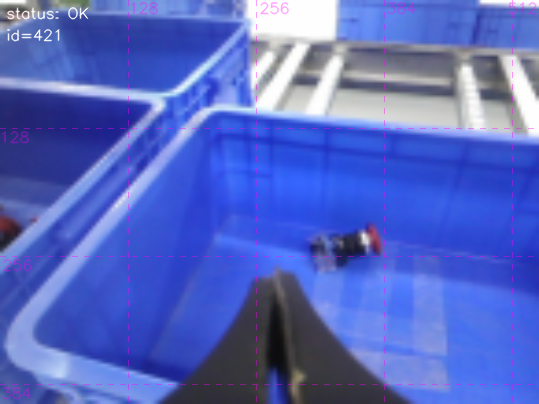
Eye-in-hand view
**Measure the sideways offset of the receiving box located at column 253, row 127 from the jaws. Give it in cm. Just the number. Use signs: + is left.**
2.2

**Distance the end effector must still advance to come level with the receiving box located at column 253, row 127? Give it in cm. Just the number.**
36.9

